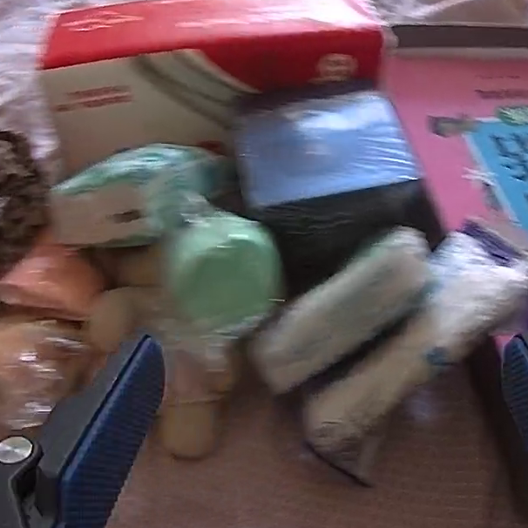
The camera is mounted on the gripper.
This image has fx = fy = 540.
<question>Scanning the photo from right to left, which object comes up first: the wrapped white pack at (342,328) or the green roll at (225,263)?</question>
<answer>the wrapped white pack</answer>
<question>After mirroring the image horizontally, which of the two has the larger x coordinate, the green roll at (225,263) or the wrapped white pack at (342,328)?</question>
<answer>the green roll</answer>
